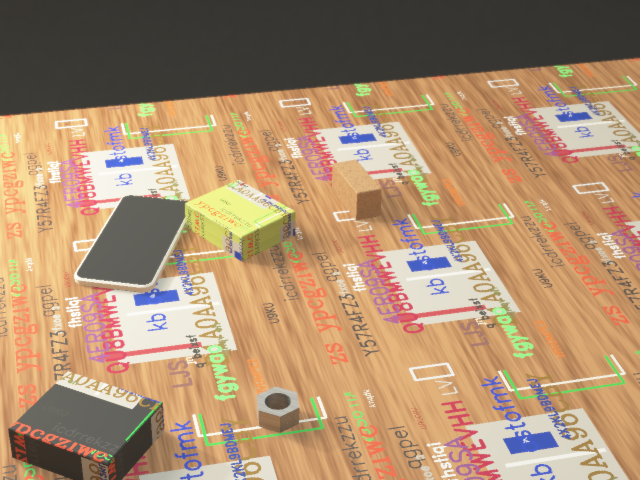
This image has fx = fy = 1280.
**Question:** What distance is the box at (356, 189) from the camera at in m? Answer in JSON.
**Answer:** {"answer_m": 1.26}

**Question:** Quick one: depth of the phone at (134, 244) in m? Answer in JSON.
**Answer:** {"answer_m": 1.22}

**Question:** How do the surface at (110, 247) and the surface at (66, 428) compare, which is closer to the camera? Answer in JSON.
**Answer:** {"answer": "surface at (66, 428)"}

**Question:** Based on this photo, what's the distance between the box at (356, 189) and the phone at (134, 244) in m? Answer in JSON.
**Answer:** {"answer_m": 0.22}

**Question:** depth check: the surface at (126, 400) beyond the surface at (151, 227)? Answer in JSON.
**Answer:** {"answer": false}

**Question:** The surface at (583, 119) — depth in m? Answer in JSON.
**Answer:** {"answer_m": 1.47}

